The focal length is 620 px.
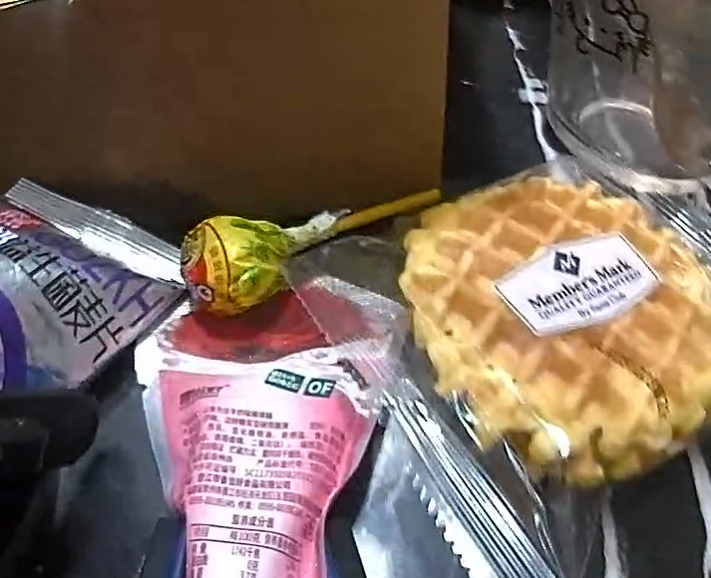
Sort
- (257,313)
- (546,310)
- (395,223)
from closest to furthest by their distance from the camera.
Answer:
1. (546,310)
2. (257,313)
3. (395,223)

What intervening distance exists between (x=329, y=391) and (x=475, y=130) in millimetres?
130

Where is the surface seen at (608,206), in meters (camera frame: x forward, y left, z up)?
(0.153, -0.067, 0.023)

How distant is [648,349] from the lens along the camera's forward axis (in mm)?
125

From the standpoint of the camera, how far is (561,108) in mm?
206

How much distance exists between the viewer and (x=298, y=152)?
16.9 cm

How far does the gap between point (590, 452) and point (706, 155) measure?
4.89 inches

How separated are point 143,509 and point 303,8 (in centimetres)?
12.4

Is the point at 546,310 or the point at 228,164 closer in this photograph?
the point at 546,310

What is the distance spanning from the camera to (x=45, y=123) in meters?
0.154

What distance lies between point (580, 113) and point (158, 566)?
0.613 feet

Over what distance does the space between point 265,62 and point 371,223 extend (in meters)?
0.057

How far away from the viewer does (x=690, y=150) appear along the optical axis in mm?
180

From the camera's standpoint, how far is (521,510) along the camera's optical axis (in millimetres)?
129

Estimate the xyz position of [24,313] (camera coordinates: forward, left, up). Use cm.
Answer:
(13.0, 7.8, -0.4)

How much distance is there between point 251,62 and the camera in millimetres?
145

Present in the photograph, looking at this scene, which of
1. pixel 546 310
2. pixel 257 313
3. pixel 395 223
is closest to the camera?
pixel 546 310

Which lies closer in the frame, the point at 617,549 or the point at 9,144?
the point at 617,549

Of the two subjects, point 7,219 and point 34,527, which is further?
point 7,219

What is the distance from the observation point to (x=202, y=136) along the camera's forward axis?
16.2 cm

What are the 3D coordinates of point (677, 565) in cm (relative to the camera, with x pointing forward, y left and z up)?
(11.8, -7.8, -6.0)

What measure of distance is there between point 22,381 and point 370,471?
0.085 metres

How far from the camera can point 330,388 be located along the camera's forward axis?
13.7cm
